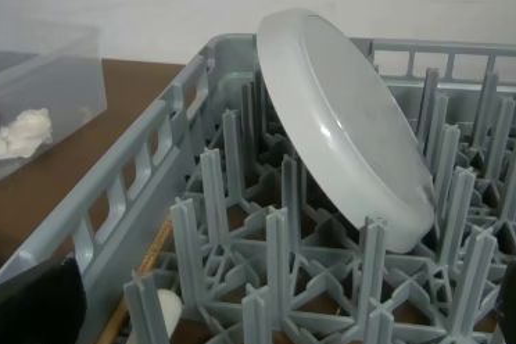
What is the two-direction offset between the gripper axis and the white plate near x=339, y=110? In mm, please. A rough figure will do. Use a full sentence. The alignment correction needed for the white plate near x=339, y=110 in the end effector's frame is 24 millimetres to the right and 30 millimetres down.
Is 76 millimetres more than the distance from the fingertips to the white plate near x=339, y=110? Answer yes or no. no
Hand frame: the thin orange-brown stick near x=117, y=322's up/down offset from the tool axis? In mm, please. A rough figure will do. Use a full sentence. The TCP, moving up or down in the tool frame to center on the thin orange-brown stick near x=117, y=322, needs to go 150 millimetres down.
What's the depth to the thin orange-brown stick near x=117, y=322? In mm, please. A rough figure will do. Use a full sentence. From the viewpoint of this photo, the thin orange-brown stick near x=117, y=322 is 264 millimetres away.
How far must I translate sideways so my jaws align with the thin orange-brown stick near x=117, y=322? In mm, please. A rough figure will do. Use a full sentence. In the left-right direction, the thin orange-brown stick near x=117, y=322 is displaced from the claw by 104 millimetres to the left.
